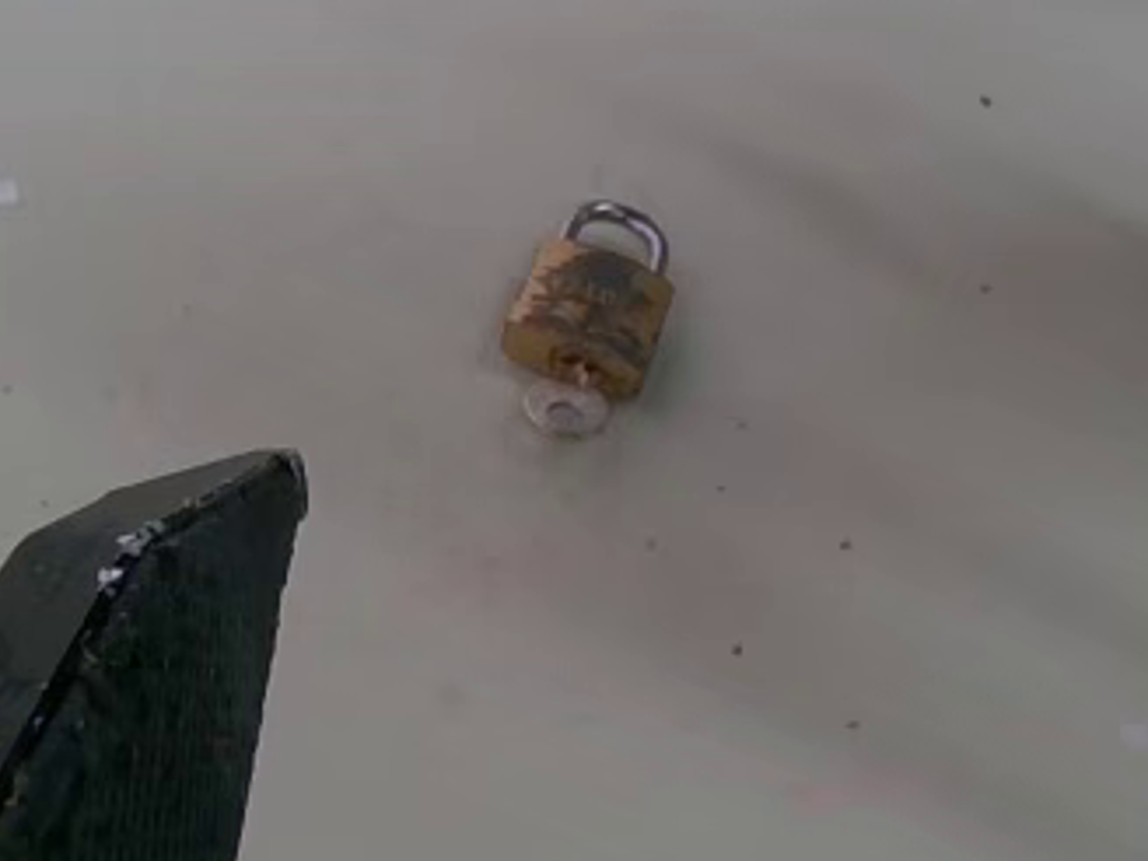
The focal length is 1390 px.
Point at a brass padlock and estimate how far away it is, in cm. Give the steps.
Position in the image: (593, 302)
Opposite edges: (530, 271), (662, 318)
Size in the image = √((662 − 530)² + (318 − 271)²) = 140 px
Real size ≈ 2.2 cm
Distance from the camera = focal length × real size ÷ size in the image = 1390 × 2.2 ÷ 140 = 21.8 cm
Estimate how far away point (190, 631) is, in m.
0.08
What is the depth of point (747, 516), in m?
0.21
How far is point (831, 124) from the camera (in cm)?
28.7
